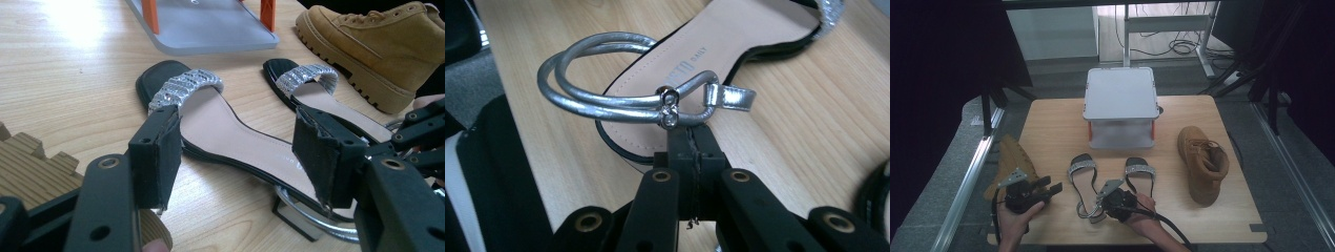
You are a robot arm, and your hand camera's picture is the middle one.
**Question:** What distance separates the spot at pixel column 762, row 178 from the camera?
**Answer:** 15.4 centimetres

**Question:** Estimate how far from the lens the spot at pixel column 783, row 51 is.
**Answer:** 17.4 centimetres

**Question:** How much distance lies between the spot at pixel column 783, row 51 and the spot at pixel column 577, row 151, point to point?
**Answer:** 17.0 centimetres

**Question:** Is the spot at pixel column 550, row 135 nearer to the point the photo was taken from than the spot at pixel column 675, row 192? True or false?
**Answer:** false

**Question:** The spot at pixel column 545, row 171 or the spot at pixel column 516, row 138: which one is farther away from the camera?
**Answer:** the spot at pixel column 516, row 138

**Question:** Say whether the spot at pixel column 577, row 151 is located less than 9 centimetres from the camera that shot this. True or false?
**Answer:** false

